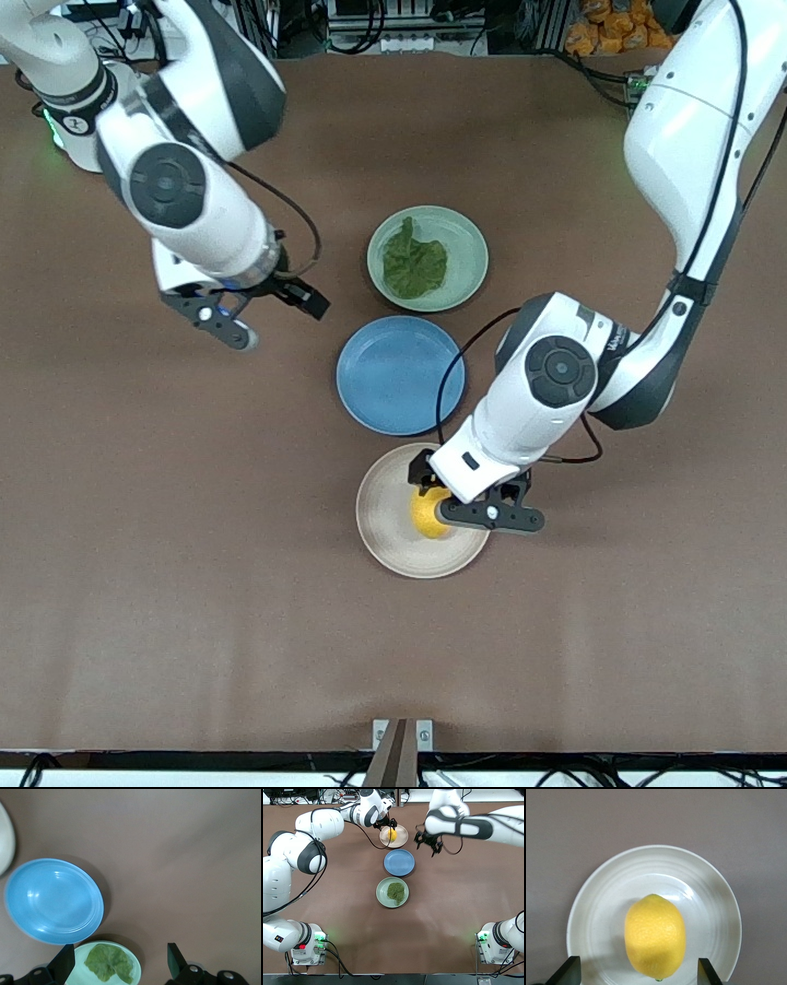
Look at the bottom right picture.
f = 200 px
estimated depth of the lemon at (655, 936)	0.177m.
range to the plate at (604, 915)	0.220m.
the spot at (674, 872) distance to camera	0.240m.
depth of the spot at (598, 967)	0.210m.
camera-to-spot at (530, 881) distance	0.211m.
